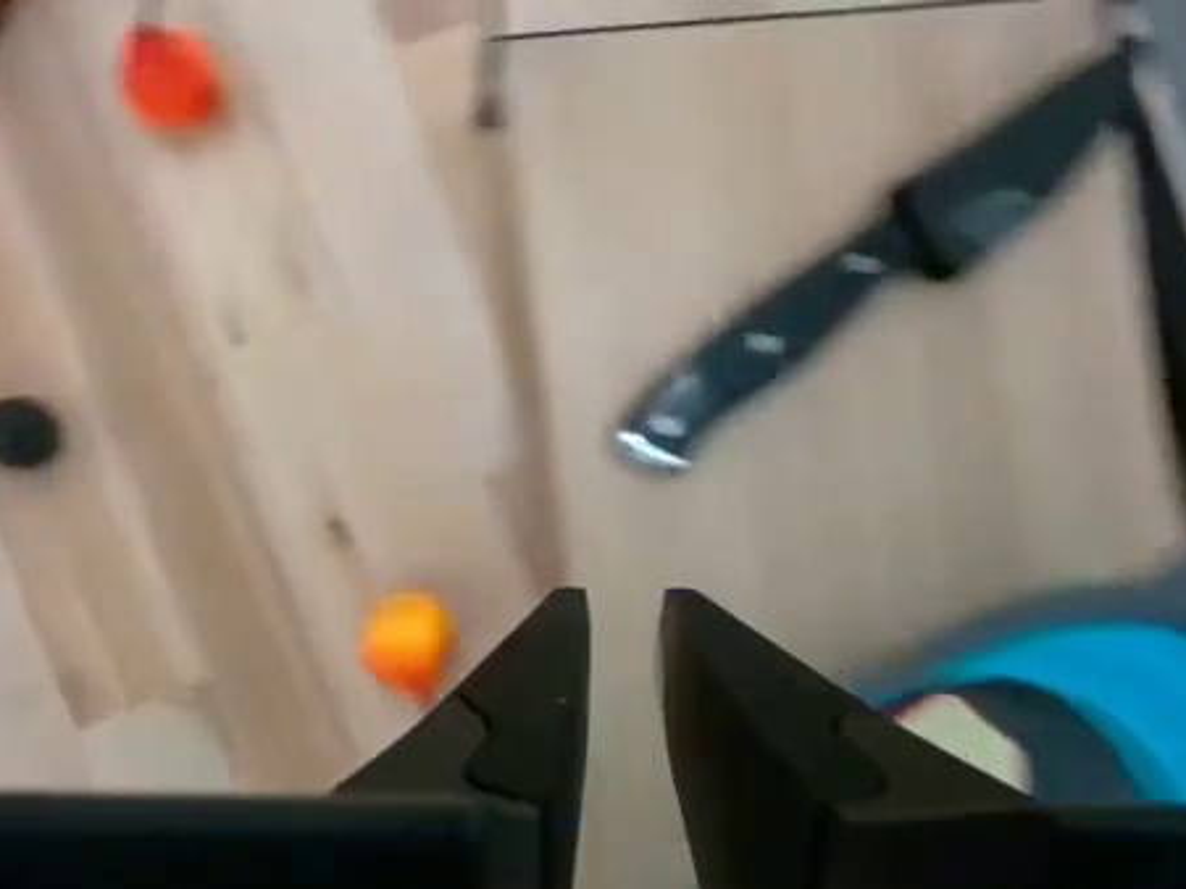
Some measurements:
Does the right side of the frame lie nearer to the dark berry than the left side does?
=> no
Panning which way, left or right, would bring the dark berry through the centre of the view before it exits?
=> left
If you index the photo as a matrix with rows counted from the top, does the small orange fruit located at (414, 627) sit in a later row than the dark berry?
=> yes
